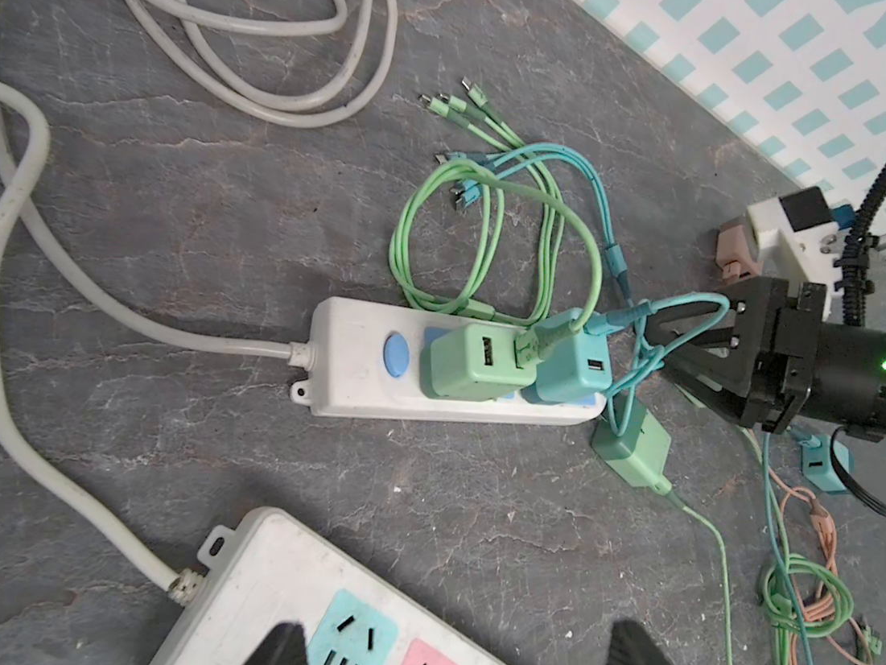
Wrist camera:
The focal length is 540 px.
**Question:** To reach the round blue switch located at (397,352), which way would the teal plug located at (574,372) need to slide across the image, right or left?
**Answer:** left

**Question:** do the fingertips undershoot the teal plug located at (574,372) when the gripper goes 7 cm forward? Write 1 for yes and 0 for no.
**Answer:** 1

